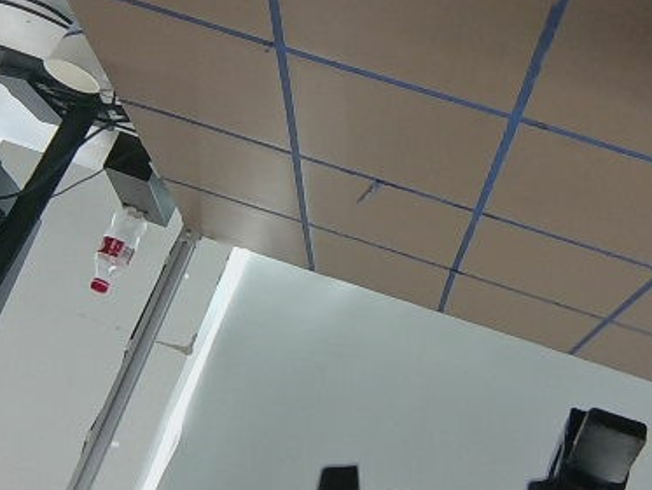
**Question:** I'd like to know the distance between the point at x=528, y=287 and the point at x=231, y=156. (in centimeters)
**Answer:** about 46.8 centimeters

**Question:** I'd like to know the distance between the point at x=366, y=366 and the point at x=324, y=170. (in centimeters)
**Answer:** about 151.2 centimeters

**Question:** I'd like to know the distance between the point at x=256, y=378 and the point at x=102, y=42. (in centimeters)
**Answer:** about 170.3 centimeters

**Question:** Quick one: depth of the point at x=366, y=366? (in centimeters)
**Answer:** about 247.2 centimeters

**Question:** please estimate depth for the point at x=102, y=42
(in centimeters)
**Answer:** about 92.0 centimeters

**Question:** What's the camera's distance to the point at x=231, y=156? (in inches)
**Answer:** about 43.2 inches

